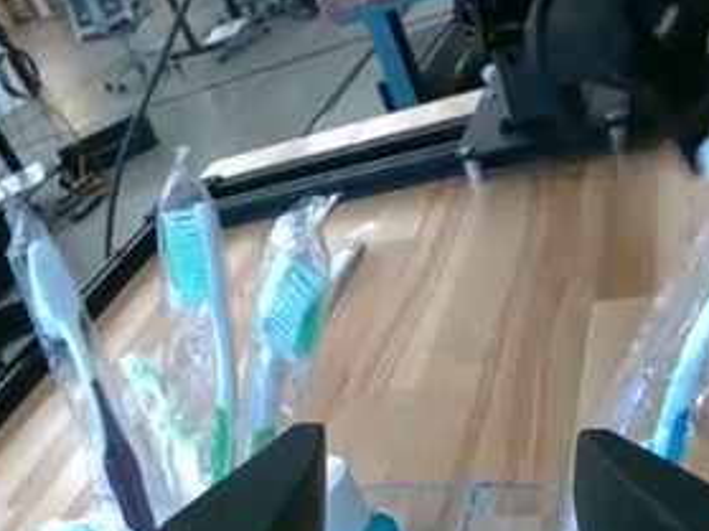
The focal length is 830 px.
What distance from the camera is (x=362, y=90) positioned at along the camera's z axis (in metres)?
3.704

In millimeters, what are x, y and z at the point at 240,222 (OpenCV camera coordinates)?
(-100, -37, 735)

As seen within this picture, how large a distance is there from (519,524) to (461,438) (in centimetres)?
6.7

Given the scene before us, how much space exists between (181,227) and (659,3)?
0.221 metres

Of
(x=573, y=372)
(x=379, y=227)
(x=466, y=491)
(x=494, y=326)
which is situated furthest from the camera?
(x=379, y=227)

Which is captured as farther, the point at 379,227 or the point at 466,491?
the point at 379,227

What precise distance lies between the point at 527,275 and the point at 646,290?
0.077 m

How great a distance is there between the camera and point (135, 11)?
15.849 feet

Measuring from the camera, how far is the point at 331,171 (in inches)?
29.05

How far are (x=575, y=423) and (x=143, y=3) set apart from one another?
4.913 metres

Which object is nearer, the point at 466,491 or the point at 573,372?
the point at 466,491

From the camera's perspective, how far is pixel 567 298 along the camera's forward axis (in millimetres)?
452

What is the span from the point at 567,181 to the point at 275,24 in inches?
187.39

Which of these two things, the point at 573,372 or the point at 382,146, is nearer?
the point at 573,372

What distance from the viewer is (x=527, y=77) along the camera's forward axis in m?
0.593

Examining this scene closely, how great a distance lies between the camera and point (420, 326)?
1.586 feet

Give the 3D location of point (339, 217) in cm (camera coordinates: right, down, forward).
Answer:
(-1.2, -3.8, 67.2)

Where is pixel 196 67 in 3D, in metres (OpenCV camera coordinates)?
(-0.936, -1.172, 5.055)

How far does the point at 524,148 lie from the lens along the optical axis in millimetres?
610

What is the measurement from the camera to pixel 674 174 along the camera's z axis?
0.523m

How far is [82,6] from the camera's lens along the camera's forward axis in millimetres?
4704

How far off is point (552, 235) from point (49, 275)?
0.331m

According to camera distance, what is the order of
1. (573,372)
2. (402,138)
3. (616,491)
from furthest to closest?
(402,138) → (573,372) → (616,491)
